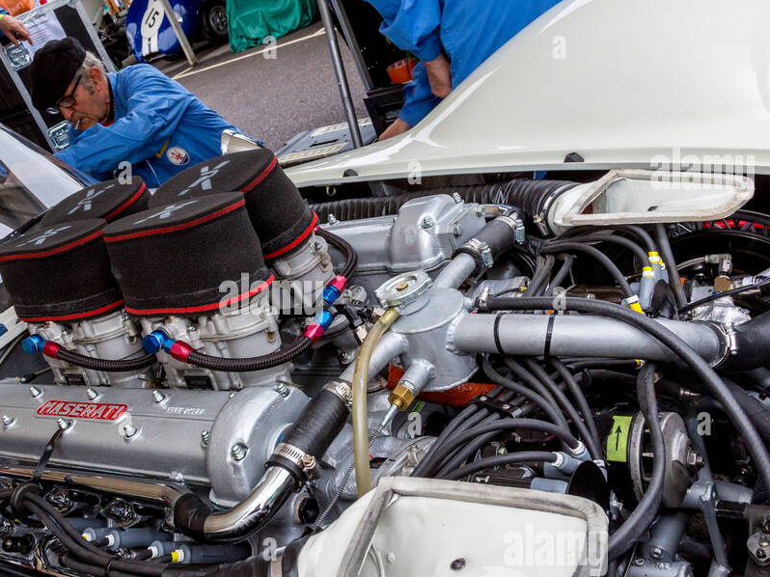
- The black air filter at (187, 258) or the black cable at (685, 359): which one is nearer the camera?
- The black cable.
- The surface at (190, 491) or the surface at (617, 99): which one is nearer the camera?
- The surface at (190, 491).
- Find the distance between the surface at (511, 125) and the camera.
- 145 cm.
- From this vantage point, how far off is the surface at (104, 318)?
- 129 cm.
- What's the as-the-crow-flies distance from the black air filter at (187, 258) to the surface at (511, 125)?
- 59 cm.
